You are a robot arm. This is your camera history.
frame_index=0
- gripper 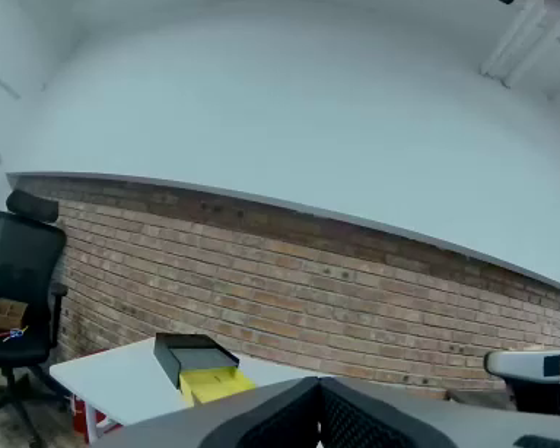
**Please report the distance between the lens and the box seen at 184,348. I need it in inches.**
25.3 inches

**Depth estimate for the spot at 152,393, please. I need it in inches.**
17.0 inches

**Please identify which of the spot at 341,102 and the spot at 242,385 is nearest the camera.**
The spot at 242,385

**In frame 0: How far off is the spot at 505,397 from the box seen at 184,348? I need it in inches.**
58.5 inches

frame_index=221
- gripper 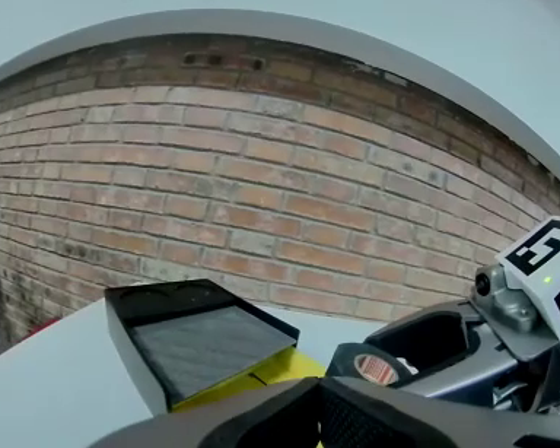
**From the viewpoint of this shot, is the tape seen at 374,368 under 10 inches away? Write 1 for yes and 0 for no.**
1

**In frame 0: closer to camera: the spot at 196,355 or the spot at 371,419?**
The spot at 371,419

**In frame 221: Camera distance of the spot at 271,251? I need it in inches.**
22.0 inches

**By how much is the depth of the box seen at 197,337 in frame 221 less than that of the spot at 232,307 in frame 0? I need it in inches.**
26.3 inches

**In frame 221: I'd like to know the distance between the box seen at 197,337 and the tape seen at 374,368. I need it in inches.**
8.9 inches

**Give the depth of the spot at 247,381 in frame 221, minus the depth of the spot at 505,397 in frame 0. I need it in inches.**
-10.2 inches

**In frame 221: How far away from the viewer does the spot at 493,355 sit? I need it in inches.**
3.0 inches

